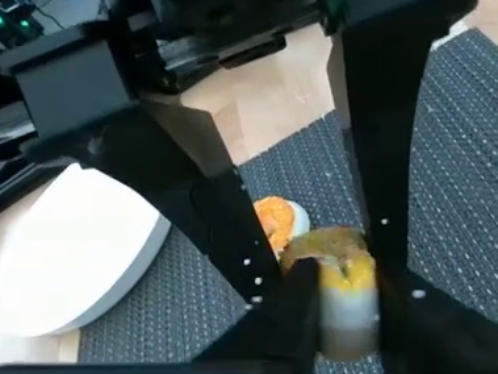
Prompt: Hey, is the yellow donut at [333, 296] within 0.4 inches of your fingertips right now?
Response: no

